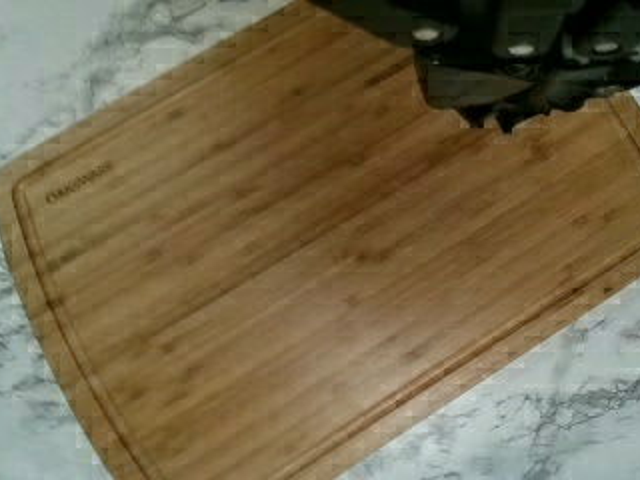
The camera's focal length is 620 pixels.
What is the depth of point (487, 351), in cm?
40.1
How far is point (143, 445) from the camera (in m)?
0.389
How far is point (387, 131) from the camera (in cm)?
42.8
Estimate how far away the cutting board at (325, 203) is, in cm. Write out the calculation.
Physical size ≈ 29.2 cm
Opposite edges: (232, 39), (439, 404)
Size in pixels = √((439 - 232)² + (404 - 39)²) = 420 px
Depth = focal length × physical size / size in pixels = 620 × 29.2 / 420 = 43.1 cm
